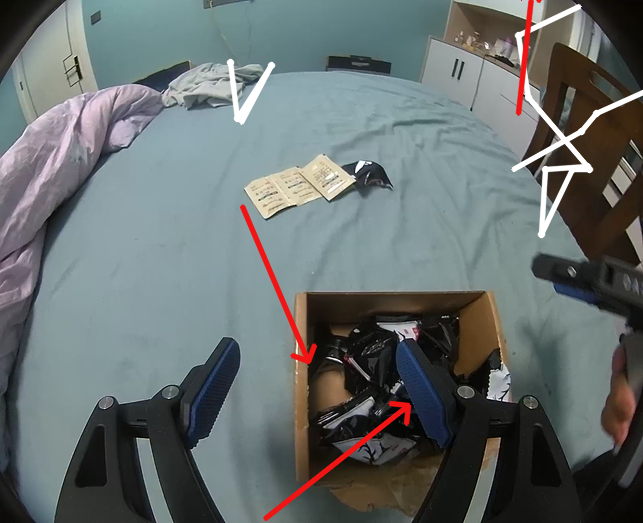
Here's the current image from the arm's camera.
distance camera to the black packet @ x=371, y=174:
32.6 cm
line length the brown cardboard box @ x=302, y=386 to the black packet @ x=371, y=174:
29.1 cm
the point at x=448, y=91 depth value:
116.0 cm
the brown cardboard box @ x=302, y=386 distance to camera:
14.2 cm
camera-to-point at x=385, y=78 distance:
68.8 cm
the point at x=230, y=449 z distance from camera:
17.5 cm
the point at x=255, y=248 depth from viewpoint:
28.3 cm
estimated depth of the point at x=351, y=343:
20.3 cm
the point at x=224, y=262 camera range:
27.1 cm
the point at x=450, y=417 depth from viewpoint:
6.3 cm
